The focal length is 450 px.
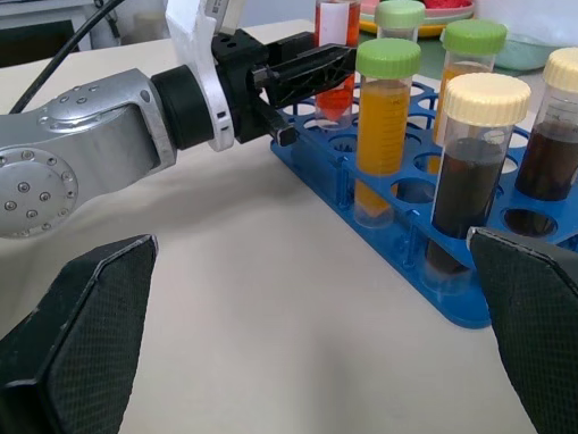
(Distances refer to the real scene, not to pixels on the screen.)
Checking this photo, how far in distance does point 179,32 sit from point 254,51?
0.145 ft

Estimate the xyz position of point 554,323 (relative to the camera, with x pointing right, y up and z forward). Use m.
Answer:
(0.042, -0.017, 0.072)

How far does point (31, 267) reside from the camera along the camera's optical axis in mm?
269

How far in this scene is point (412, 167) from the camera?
0.918ft

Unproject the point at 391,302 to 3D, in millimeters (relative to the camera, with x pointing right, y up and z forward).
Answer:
(55, -47, 247)

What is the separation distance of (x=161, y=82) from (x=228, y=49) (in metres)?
0.043

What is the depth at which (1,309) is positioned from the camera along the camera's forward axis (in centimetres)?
23.9

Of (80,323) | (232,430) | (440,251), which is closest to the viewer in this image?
(80,323)

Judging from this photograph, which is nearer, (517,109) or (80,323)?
(80,323)

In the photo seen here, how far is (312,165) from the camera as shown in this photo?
1.141 feet

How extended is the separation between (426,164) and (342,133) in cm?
6.5

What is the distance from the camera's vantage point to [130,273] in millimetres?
83

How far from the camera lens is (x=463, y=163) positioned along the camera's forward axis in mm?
210

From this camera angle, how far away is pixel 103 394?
0.069 m

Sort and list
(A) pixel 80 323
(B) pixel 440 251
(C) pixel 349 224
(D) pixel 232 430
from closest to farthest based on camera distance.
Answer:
(A) pixel 80 323, (D) pixel 232 430, (B) pixel 440 251, (C) pixel 349 224

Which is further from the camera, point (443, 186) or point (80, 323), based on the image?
point (443, 186)

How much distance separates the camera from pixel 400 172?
278mm

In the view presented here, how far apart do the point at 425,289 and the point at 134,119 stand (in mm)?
183

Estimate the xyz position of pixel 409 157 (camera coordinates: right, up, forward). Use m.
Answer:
(0.076, 0.038, 0.291)

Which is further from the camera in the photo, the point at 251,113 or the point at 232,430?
the point at 251,113

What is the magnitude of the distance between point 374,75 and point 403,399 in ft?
0.535

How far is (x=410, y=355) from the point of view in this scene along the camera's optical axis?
0.217 meters

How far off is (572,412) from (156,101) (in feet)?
0.755
